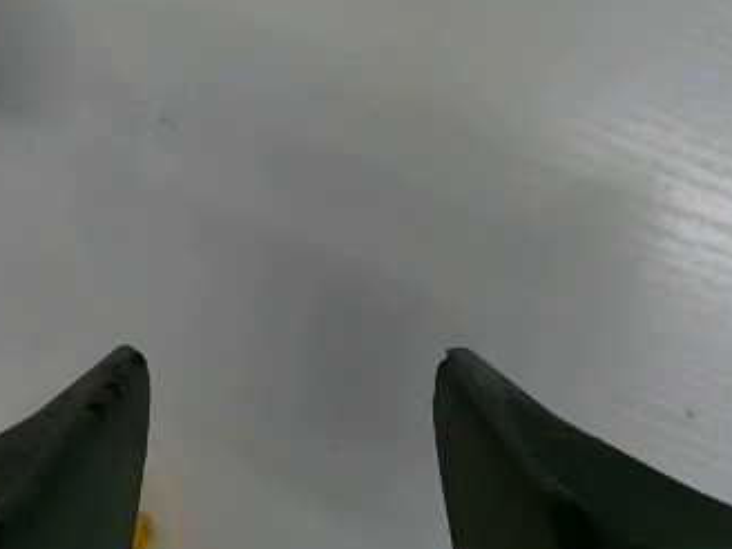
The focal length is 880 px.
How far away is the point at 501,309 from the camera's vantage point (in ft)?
0.950

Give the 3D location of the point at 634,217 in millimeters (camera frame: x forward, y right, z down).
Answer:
(278, 83, -18)

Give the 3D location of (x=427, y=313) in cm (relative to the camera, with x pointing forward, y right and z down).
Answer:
(29.5, 2.0, 1.3)

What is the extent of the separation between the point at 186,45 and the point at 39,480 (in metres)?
0.247

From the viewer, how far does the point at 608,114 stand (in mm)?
277

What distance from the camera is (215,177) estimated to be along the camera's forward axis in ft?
1.018

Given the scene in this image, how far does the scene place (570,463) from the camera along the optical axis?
0.315 ft

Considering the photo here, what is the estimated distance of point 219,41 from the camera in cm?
30.6

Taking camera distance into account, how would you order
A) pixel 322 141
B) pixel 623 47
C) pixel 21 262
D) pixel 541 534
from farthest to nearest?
pixel 21 262, pixel 322 141, pixel 623 47, pixel 541 534

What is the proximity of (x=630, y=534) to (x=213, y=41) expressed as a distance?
0.875 ft

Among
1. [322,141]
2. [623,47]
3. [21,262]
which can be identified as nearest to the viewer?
[623,47]

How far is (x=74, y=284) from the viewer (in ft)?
1.074

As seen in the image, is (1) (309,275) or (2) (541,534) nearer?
(2) (541,534)

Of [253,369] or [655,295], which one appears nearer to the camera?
[655,295]

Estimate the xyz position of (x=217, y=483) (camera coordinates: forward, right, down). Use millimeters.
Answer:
(318, -54, 75)

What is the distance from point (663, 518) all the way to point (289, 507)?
0.810 feet

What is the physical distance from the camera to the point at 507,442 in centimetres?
10.1

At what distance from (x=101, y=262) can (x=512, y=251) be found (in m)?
0.151

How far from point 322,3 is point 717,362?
0.562 ft

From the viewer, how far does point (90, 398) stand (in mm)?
116

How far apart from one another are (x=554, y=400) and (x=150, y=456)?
14.7cm

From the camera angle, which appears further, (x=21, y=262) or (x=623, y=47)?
(x=21, y=262)

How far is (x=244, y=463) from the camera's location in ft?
1.035
